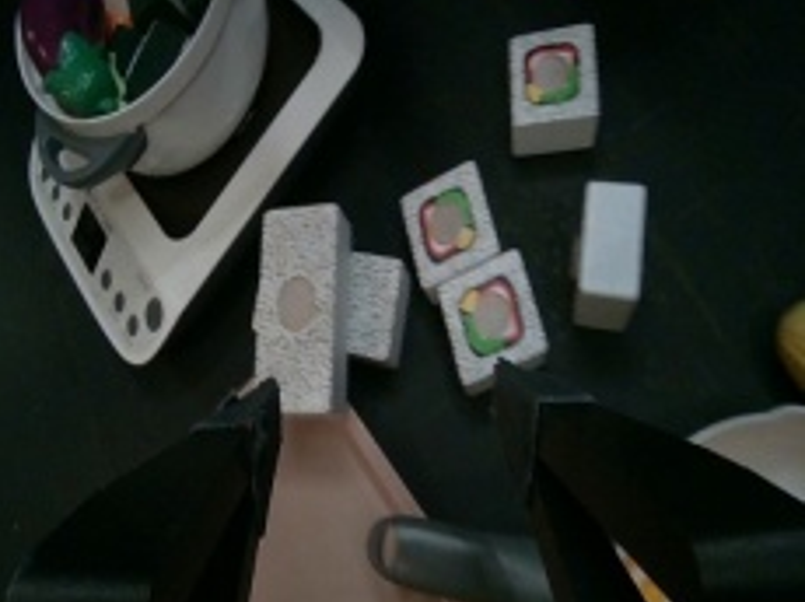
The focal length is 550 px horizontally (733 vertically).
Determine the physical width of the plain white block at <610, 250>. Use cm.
2.5 centimeters
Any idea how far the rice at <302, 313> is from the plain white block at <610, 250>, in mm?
132 millimeters
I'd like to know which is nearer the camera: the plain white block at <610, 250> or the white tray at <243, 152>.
the plain white block
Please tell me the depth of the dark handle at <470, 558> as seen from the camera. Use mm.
209 millimeters
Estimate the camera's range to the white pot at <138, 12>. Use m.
0.275 meters
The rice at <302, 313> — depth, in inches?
9.9 inches
